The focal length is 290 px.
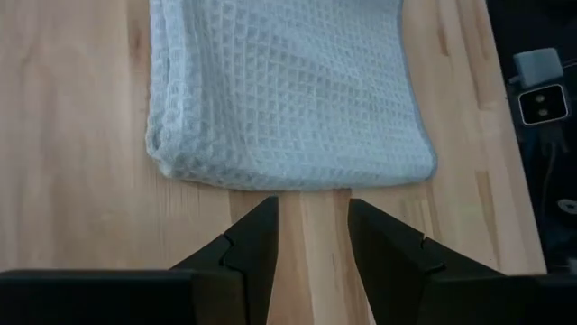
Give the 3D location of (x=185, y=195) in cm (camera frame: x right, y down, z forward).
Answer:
(-5.8, 1.6, 16.1)

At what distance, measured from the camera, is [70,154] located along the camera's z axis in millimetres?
138

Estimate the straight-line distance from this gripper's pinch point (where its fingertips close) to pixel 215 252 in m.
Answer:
0.05

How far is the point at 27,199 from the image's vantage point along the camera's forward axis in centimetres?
12.6

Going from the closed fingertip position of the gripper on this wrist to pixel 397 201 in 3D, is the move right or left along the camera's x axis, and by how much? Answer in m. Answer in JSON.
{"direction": "right", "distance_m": 0.080}

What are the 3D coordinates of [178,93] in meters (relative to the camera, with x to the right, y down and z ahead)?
(-0.057, -0.037, 0.147)

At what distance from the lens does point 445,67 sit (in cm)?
34.1

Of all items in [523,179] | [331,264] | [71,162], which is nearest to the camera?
[71,162]

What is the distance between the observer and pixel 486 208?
1.062 feet

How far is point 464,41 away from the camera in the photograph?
385 millimetres

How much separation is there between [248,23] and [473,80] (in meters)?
0.33

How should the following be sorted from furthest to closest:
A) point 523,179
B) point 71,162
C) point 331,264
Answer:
1. point 523,179
2. point 331,264
3. point 71,162

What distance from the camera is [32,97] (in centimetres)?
13.8

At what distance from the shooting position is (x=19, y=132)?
131 millimetres

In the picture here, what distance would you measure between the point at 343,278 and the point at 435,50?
0.28 metres

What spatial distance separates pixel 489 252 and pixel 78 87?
0.38 metres

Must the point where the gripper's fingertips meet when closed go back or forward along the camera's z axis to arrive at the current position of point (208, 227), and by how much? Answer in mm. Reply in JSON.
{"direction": "forward", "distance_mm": 53}

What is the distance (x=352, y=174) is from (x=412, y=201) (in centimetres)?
8.5

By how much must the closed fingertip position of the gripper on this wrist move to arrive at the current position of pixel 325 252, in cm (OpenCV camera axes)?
(1.3, 4.0, 9.0)

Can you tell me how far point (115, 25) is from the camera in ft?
0.56

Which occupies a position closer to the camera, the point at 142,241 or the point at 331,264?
the point at 142,241

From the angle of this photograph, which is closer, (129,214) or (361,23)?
(129,214)

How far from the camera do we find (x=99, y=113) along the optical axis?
0.15 metres

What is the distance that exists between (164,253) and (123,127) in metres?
0.07

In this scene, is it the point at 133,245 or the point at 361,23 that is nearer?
the point at 133,245

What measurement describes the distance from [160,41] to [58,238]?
4.25 inches

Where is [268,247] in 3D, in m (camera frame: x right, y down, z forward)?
(-0.006, 0.022, 0.079)
